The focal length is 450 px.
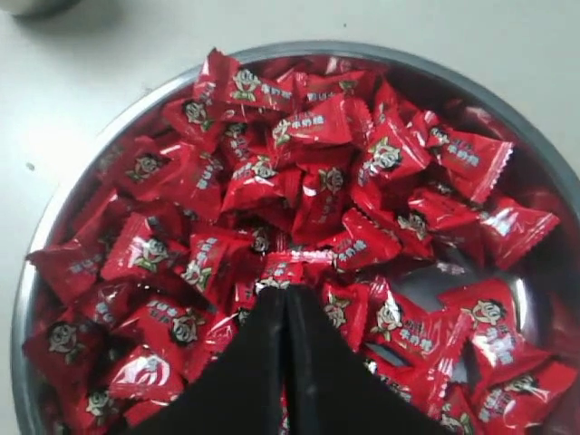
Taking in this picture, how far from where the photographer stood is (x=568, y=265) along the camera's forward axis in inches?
6.99

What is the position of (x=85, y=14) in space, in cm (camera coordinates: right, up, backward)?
(-13.2, 12.0, -29.4)

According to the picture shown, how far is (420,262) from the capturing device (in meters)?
0.205

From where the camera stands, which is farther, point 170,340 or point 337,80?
point 337,80

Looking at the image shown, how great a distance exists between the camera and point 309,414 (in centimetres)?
6.3

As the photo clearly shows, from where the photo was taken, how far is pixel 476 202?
0.192m

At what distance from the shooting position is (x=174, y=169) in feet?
0.672

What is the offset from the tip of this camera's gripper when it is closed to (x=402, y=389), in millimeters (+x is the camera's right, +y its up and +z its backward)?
(45, -43, -56)

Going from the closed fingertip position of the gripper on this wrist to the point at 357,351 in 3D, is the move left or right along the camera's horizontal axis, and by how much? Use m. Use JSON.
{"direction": "right", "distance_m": 0.029}

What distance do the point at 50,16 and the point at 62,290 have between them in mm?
199

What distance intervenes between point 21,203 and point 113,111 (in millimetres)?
71

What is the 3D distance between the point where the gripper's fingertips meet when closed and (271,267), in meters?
0.074

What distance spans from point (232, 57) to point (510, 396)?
0.181m

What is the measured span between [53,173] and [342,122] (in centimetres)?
16.4

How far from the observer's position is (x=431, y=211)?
0.189 m

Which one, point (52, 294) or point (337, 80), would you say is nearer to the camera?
point (52, 294)

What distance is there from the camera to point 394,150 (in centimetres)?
19.3

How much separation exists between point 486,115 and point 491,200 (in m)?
0.038

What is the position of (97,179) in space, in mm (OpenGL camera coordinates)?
(-88, 9, -208)

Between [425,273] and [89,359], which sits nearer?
[89,359]

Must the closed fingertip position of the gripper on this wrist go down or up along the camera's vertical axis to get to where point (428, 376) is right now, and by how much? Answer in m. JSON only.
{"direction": "down", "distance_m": 0.038}

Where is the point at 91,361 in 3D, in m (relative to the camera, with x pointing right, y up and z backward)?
(-0.080, -0.067, -0.185)

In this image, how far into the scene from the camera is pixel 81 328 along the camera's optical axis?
0.184 metres

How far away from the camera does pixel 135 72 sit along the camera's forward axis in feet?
0.892

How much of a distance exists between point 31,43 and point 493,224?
0.292 m
